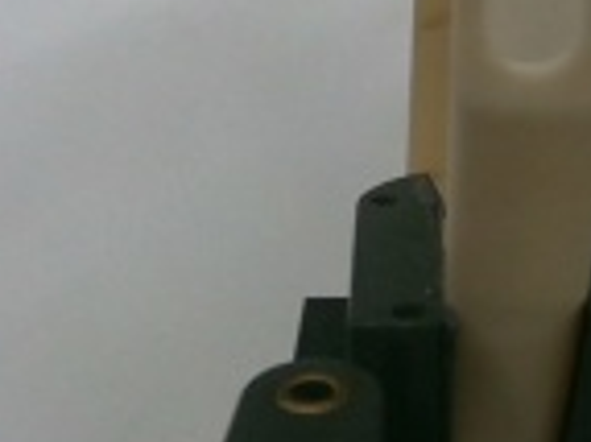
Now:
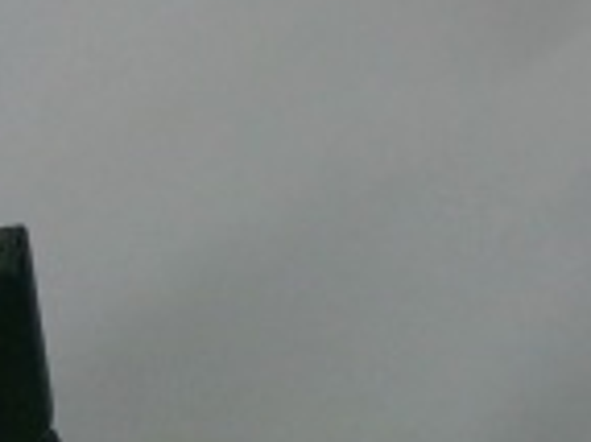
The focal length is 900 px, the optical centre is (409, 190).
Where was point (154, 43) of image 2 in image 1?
out of view
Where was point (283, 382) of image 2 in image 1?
out of view
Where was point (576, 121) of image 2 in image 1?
hidden
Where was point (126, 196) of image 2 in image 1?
out of view
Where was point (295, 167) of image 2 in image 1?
out of view
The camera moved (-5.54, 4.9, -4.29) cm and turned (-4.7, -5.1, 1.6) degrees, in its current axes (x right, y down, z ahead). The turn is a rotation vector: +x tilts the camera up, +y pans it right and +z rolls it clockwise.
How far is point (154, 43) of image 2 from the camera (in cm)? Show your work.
In image 1: out of view, so can't triangulate
Depth ≈ 27.2 cm
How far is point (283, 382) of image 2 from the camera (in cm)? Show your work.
In image 1: out of view, so can't triangulate
Depth ≈ 19.9 cm
